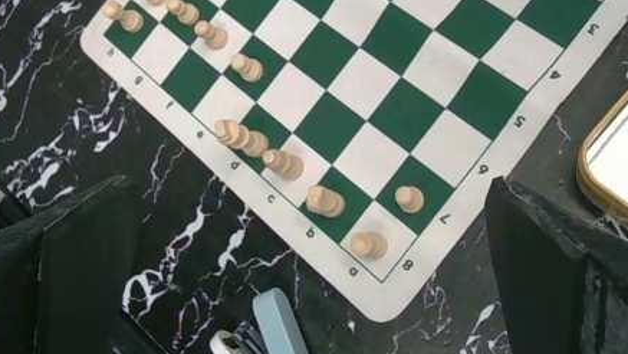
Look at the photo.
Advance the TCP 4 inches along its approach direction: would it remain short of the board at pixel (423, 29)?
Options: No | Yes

Yes

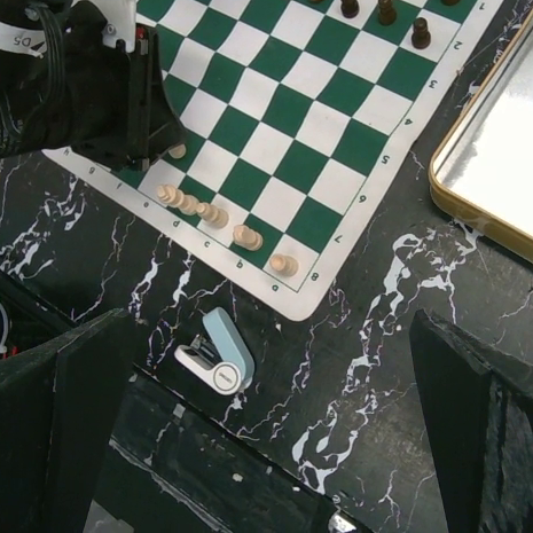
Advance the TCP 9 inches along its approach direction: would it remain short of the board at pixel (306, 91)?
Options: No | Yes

Yes

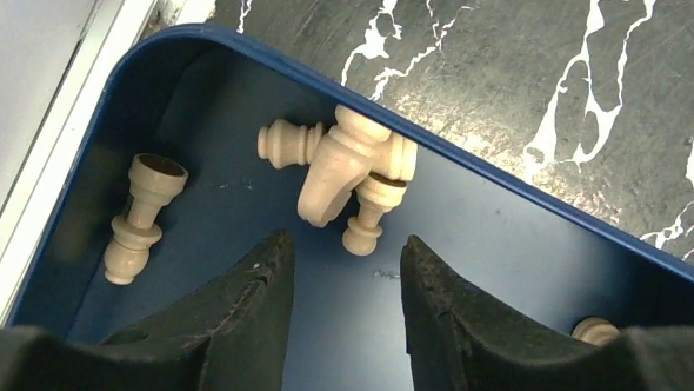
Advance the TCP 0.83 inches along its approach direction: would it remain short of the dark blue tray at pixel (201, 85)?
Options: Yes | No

Yes

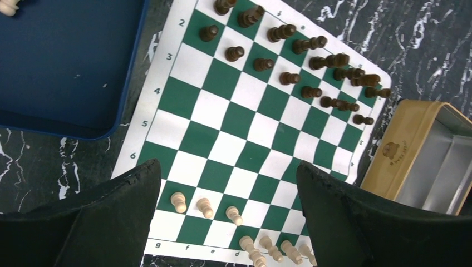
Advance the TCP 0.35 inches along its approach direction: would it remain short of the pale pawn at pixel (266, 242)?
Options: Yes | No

Yes

